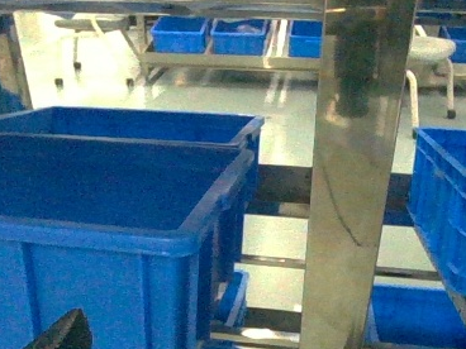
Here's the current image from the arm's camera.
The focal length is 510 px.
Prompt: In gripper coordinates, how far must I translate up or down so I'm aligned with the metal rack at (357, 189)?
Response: 4.9 cm down.

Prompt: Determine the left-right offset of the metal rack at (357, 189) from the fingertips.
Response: 4.1 cm right.

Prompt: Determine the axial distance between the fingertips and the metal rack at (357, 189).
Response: 15.0 cm.

